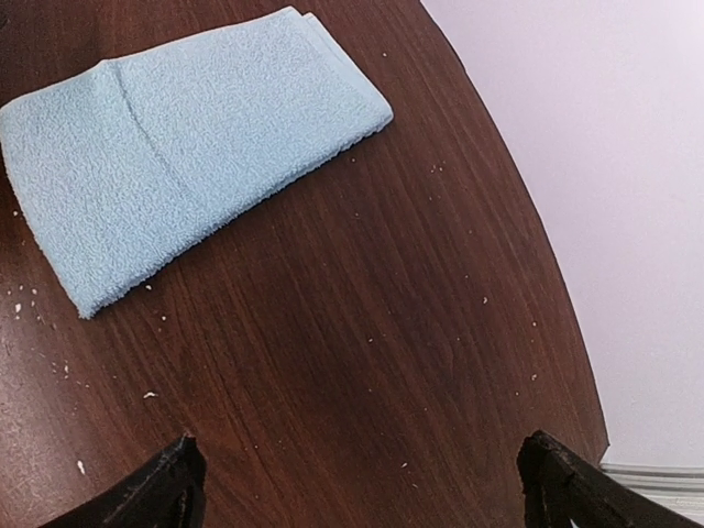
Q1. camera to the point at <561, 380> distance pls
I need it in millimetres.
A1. approx. 387 millimetres

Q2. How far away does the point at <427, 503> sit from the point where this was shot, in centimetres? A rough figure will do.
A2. approx. 27 centimetres

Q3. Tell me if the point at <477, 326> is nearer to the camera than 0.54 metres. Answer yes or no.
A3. yes

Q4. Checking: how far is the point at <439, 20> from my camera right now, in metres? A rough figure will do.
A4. approx. 0.44 metres

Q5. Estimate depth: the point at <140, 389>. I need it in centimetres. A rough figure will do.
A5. approx. 19 centimetres

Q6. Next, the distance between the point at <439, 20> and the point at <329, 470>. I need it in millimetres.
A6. approx. 539 millimetres

